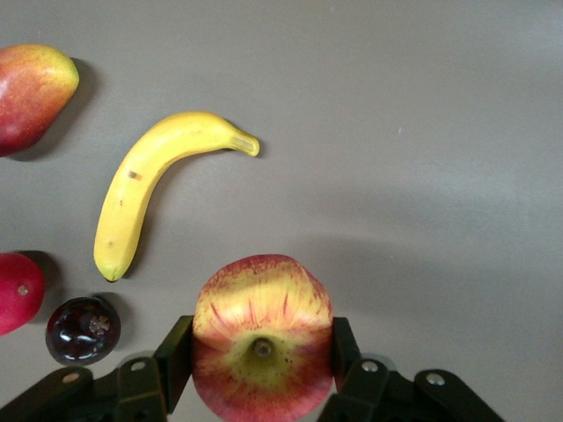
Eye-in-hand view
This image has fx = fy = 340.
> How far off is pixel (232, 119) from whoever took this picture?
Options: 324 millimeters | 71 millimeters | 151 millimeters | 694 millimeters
324 millimeters
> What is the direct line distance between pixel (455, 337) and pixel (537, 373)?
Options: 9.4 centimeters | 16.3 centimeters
9.4 centimeters
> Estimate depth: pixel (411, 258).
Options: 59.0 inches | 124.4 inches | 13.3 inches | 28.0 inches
13.3 inches
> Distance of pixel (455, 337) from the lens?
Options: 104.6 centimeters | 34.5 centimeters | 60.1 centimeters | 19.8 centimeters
34.5 centimeters
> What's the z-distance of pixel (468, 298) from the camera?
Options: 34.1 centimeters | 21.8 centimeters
34.1 centimeters
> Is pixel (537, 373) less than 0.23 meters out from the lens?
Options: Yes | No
No
